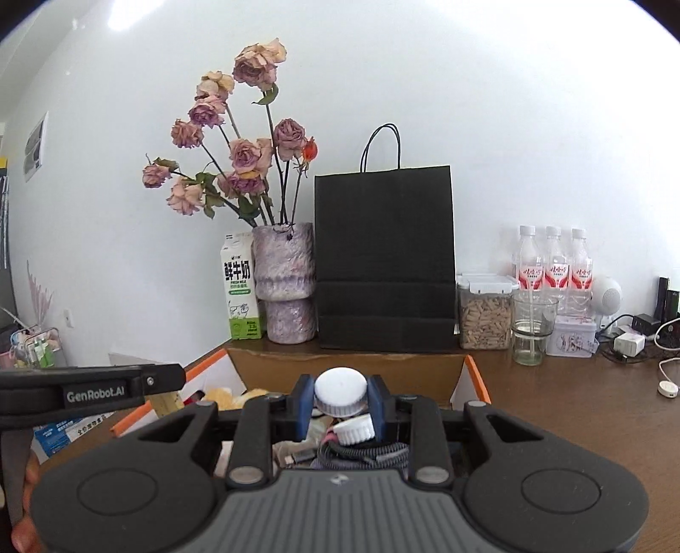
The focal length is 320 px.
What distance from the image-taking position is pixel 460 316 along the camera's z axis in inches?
21.33

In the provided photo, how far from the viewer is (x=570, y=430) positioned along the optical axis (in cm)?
27.6

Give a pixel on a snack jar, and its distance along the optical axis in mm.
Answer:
(485,313), 515 mm

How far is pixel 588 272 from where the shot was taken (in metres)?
0.49

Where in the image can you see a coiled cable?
(361, 451)

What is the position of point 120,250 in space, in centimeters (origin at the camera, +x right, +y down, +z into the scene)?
(-75.1, -19.4, 87.2)

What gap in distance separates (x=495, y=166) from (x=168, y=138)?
85.5 cm

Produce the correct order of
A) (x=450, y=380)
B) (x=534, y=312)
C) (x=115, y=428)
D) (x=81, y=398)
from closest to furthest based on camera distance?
(x=81, y=398) → (x=115, y=428) → (x=450, y=380) → (x=534, y=312)

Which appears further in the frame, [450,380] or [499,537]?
[450,380]

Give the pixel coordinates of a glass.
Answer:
(531, 330)

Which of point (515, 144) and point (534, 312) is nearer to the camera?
point (534, 312)

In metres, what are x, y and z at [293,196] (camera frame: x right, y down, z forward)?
(-0.098, -0.230, 0.626)

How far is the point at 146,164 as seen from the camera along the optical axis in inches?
29.94

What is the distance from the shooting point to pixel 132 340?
95.7cm

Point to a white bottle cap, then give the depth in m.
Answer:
(341, 391), 0.124 m

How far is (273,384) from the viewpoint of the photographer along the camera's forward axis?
424 millimetres

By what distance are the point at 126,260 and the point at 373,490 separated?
1110 millimetres

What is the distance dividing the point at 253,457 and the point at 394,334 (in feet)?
1.70

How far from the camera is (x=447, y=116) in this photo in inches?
21.08

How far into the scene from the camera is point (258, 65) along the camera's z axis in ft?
1.09

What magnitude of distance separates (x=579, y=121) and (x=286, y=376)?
773 mm
